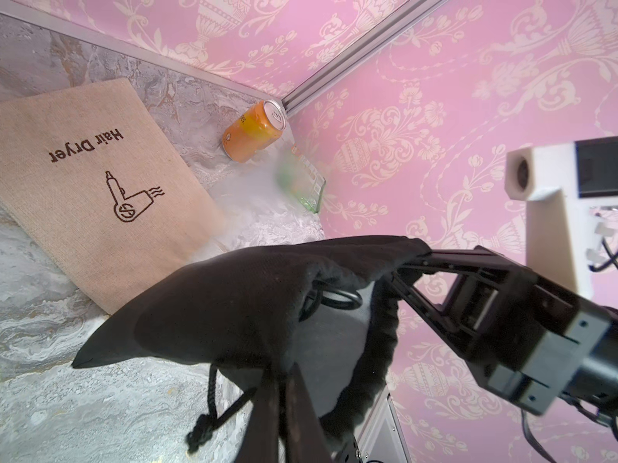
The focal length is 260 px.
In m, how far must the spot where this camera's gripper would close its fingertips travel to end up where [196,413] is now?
0.31

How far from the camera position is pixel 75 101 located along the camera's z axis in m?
0.29

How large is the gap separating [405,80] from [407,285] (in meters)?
0.55

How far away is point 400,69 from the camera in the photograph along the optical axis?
1.979 feet

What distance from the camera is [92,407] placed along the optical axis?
0.24m

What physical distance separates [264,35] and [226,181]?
0.27m

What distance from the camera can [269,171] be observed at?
0.57 m

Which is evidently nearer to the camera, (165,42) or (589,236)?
(589,236)

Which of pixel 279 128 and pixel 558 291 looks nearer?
pixel 558 291

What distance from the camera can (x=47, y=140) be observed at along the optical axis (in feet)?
0.85

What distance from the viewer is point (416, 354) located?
2.254ft

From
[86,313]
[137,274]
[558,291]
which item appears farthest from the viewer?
[137,274]

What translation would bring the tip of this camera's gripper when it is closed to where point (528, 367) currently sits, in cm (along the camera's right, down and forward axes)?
(12.6, 1.9, 5.7)

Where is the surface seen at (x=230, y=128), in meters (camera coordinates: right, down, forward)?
(-0.142, -0.173, 0.449)

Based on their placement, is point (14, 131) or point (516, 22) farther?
point (516, 22)

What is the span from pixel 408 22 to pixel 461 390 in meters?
0.78

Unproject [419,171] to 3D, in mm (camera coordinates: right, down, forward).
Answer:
(246, -128, 619)

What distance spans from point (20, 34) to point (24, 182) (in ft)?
0.56

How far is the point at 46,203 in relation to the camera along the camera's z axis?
0.803ft

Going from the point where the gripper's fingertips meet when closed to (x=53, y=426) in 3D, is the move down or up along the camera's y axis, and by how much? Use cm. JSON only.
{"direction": "down", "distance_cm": 11.7}

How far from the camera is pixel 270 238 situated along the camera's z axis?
51.3 cm

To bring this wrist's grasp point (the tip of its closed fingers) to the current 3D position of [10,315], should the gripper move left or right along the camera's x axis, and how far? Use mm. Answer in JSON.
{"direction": "left", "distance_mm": 259}

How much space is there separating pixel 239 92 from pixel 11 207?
17.54 inches

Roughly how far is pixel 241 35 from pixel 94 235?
408mm

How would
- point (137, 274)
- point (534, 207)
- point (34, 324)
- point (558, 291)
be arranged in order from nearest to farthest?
point (558, 291)
point (534, 207)
point (34, 324)
point (137, 274)

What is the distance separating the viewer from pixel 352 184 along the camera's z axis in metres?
0.70

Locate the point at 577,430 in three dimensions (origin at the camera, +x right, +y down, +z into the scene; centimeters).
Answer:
(50.7, 35.6, 55.8)
